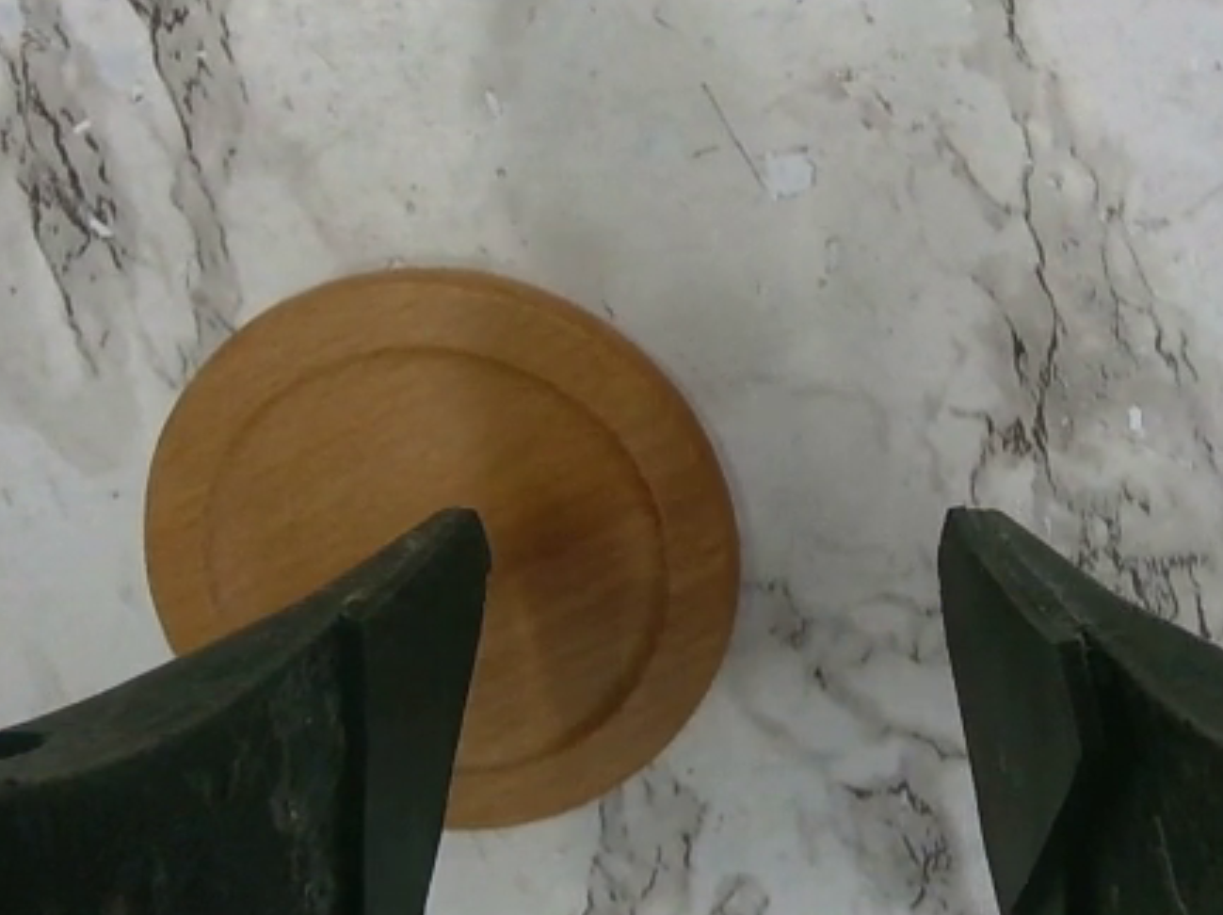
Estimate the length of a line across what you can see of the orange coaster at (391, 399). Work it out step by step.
Physical span ≈ 8.8 cm
Opposite edges: (205, 368), (704, 688)
Span in pixels = √((704 - 205)² + (688 - 368)²) = 593 px
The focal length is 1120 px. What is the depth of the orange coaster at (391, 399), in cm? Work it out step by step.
Distance from the camera = focal length × physical span / span in pixels = 1120 × 8.8 / 593 = 16.6 cm
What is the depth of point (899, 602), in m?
0.175
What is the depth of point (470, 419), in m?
0.162
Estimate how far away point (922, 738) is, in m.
0.181
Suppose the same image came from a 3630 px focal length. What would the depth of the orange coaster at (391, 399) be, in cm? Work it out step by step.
Distance from the camera = focal length × physical span / span in pixels = 3630 × 8.8 / 593 = 53.9 cm
